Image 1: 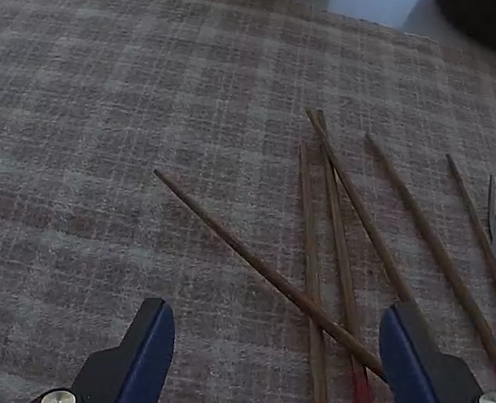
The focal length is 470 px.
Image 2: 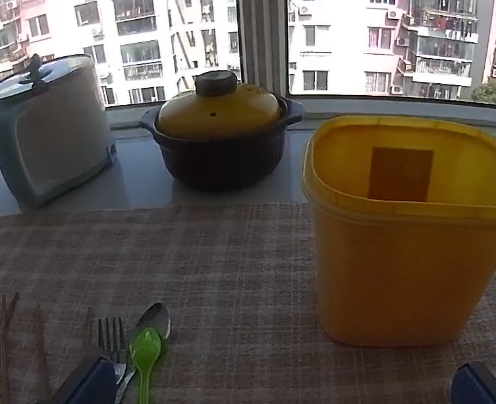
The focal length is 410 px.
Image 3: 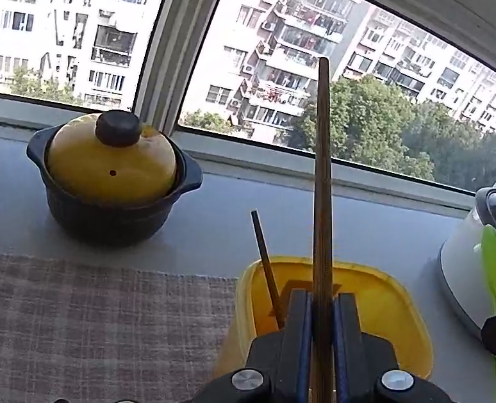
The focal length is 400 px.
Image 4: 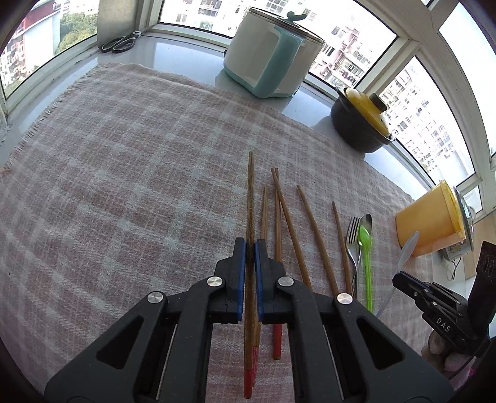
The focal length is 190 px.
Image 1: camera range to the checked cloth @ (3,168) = 248 millimeters.
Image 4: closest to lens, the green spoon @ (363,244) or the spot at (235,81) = The green spoon @ (363,244).
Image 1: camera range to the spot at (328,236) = 261 millimeters.
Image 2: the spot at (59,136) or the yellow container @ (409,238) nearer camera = The yellow container @ (409,238).
